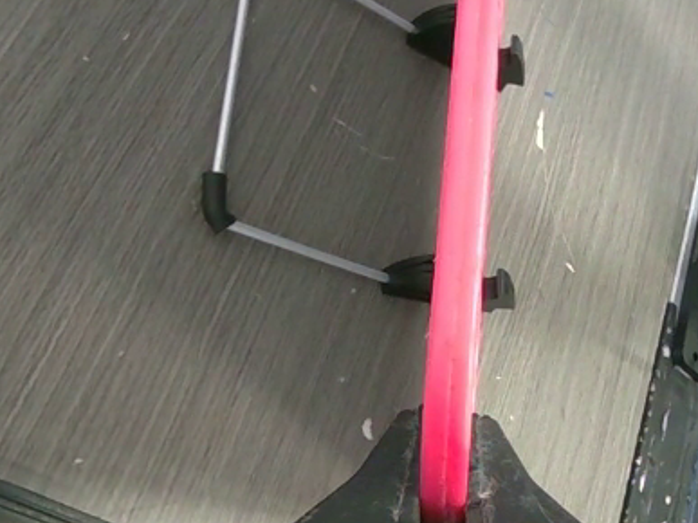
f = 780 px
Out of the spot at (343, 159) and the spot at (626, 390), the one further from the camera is the spot at (626, 390).
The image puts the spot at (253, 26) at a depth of 39 cm.
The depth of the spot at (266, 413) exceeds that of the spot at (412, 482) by 25 cm.
